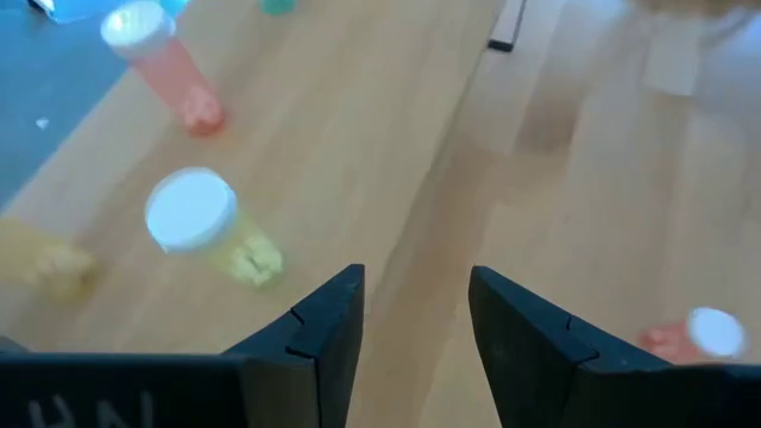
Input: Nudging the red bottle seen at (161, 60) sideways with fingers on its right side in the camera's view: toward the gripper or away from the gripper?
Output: Away from the gripper.
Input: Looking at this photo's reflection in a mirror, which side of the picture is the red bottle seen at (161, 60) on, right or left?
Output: Right.
